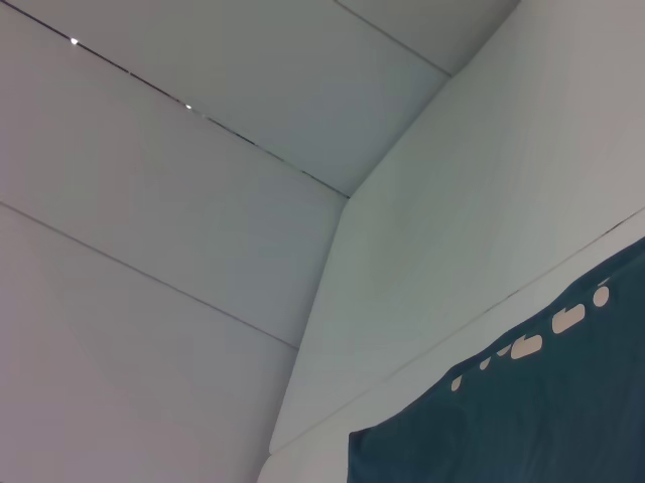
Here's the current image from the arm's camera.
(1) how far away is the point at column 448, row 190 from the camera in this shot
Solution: 31.8 inches or so.
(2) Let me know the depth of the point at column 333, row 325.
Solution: 39.0 inches, roughly.
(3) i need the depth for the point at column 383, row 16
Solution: That's 39.0 inches.
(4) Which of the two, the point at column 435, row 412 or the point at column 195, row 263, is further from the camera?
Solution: The point at column 195, row 263 is farther.
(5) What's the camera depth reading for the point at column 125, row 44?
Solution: About 44.2 inches from the camera.
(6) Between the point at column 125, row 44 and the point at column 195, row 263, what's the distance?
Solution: 16.5 inches or so.
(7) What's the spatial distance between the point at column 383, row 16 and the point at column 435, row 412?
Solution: Around 26.8 inches.
